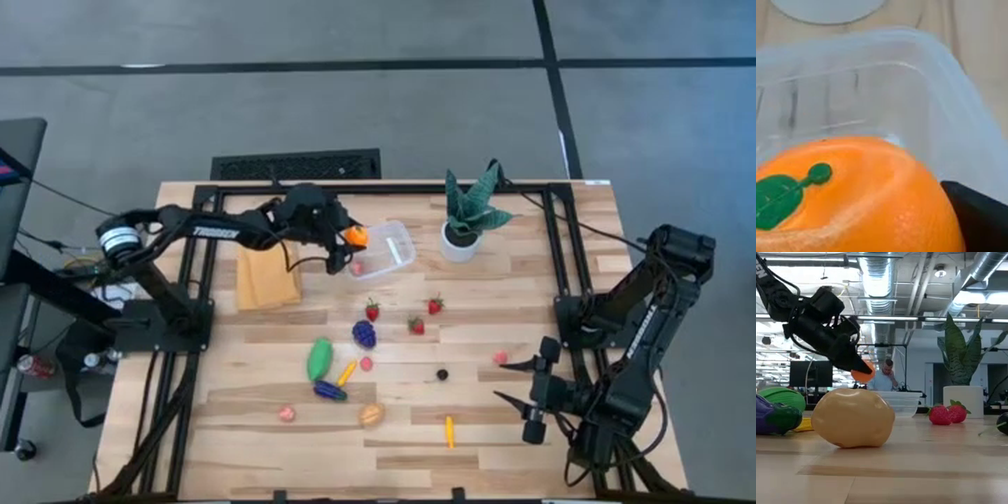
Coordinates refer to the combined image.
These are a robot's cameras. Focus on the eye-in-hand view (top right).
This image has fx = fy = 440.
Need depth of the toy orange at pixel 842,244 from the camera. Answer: 7.5cm
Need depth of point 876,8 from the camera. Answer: 30.8cm
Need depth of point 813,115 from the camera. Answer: 24.8cm
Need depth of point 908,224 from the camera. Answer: 8.0cm
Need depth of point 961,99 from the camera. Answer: 19.7cm
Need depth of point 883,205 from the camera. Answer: 8.1cm
